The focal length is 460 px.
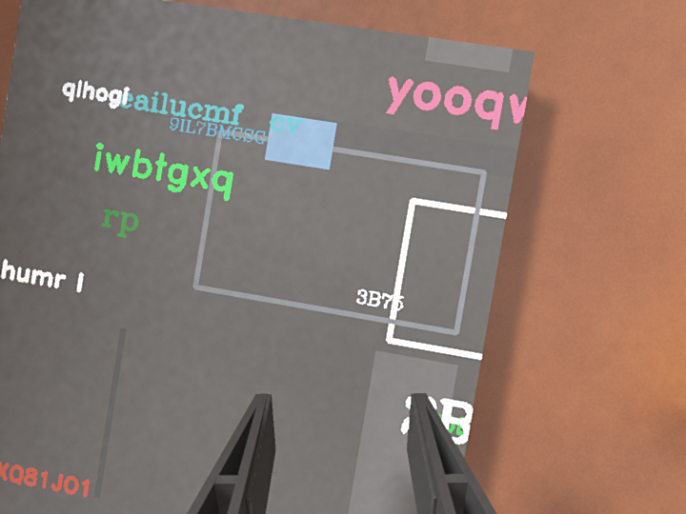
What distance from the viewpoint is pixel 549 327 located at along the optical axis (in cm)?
15.6

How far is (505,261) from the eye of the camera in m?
0.157

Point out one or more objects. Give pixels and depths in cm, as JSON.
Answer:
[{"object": "book", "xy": [241, 250], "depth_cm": 14.7}]

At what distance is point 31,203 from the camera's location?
0.497 ft

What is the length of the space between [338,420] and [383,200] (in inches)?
2.82

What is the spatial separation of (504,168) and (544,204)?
0.025 metres

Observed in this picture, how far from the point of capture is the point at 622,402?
15.5 cm

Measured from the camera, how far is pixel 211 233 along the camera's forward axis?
5.83 inches

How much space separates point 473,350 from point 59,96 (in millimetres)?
157

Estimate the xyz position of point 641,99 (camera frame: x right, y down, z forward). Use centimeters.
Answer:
(10.0, -5.3, 15.4)

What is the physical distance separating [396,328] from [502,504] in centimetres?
7.5

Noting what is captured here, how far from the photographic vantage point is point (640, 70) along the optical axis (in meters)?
0.154

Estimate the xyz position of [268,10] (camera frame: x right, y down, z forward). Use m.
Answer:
(-0.026, -0.087, 0.161)

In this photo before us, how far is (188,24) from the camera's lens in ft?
0.485

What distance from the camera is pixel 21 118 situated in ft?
0.497
